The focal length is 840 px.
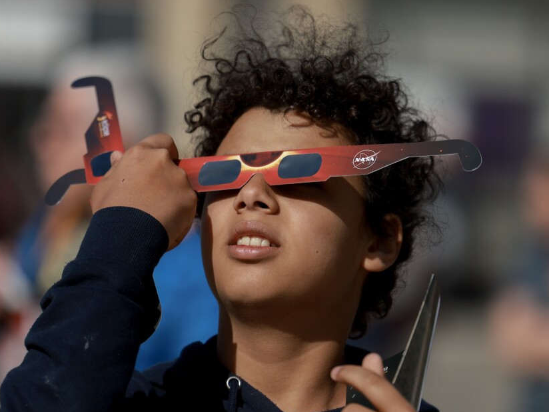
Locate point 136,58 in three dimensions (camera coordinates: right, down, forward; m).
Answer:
(-1.44, -1.53, 8.73)

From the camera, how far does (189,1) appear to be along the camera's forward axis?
9.83m

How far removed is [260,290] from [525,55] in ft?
34.4

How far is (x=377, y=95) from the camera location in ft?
7.41

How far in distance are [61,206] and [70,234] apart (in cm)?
23

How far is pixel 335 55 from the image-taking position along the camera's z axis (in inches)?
94.0

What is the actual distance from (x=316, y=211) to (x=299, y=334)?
292 millimetres

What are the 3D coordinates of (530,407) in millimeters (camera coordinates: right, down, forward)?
(1339, 1053, 4384)

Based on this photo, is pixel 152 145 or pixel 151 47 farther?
pixel 151 47

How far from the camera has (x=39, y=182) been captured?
236 inches

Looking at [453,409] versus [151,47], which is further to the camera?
[151,47]

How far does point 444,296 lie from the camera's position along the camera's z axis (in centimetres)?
1090

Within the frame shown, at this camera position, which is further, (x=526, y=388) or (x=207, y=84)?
(x=526, y=388)

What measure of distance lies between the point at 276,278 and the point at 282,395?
12.3 inches

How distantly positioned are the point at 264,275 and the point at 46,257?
1.99 m

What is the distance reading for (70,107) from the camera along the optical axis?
3.78 meters

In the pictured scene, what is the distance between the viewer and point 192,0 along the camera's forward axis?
387 inches

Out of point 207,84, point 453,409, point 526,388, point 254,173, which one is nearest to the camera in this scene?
point 254,173

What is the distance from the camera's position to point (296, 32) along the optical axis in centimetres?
257

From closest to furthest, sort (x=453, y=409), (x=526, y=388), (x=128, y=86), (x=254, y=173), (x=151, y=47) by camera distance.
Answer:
(x=254, y=173)
(x=128, y=86)
(x=526, y=388)
(x=453, y=409)
(x=151, y=47)

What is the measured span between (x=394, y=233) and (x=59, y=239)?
5.57 feet

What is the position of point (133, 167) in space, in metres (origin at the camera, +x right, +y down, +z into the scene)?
(-0.30, -0.08, 1.81)

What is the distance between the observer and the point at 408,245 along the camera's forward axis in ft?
7.67
